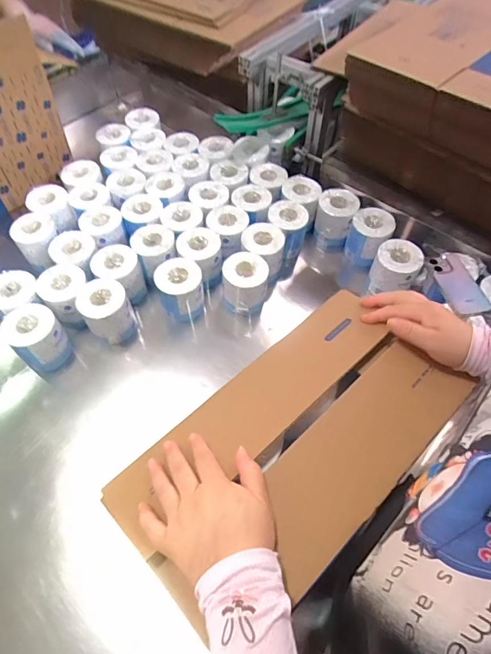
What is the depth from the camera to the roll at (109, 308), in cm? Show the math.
Opposite edges: (89, 281), (127, 341)
Physical size parallel to the image plane ≈ 15.5 cm
Size in pixels = sqrt((127 - 89)^2 + (341 - 281)^2) = 71 px
Focal length ≈ 400 px
Distance from the camera = focal length * physical size / size in pixels = 400 * 15.5 / 71 = 87.3 cm
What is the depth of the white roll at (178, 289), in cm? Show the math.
Opposite edges: (178, 257), (179, 322)
Physical size parallel to the image plane ≈ 14.9 cm
Size in pixels = sqrt((179 - 178)^2 + (322 - 257)^2) = 65 px
Distance from the camera = focal length * physical size / size in pixels = 400 * 14.9 / 65 = 91.7 cm
